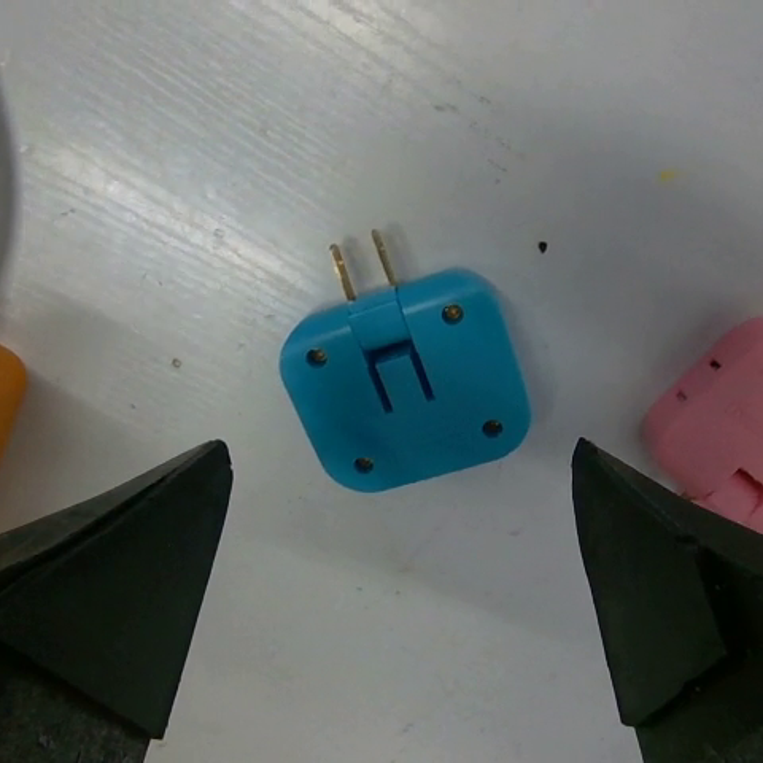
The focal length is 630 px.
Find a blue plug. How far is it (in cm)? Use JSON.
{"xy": [401, 377], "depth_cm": 17.6}
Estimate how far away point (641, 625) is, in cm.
10.1
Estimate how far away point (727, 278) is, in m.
0.174
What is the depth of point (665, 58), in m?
0.154
